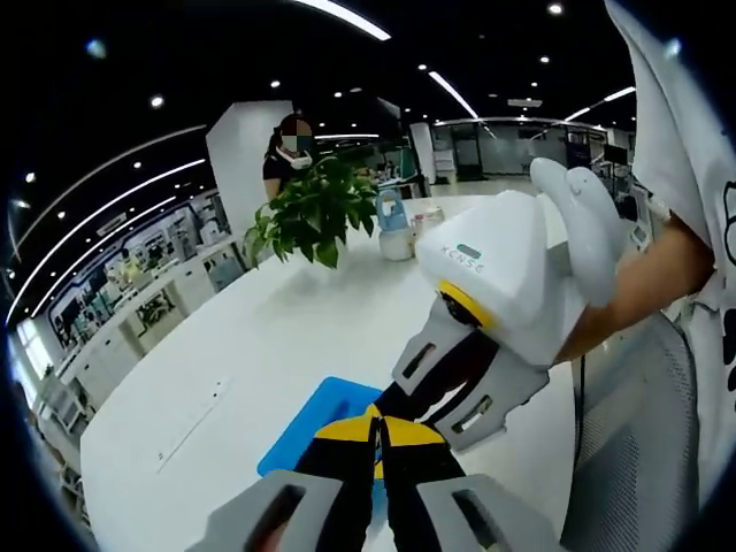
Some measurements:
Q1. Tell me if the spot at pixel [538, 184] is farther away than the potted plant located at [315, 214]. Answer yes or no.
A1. No.

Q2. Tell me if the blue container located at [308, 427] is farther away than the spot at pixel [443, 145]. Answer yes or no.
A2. No.

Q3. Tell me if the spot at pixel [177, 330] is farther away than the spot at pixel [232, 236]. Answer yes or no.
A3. No.

